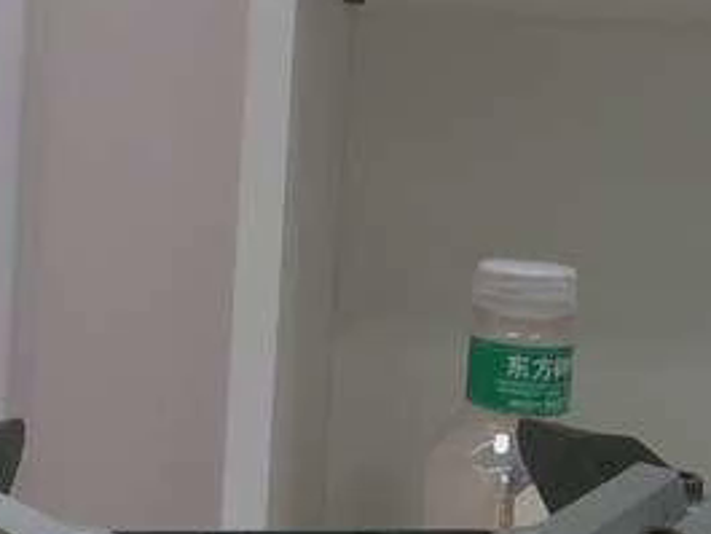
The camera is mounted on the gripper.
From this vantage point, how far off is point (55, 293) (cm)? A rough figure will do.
About 66cm.
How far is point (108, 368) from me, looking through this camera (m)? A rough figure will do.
About 0.67m.
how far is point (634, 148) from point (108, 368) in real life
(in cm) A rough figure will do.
About 35cm.
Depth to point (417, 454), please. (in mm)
About 647mm.
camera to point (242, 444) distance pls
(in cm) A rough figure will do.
About 41cm.
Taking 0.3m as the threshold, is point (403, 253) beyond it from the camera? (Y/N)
Y.
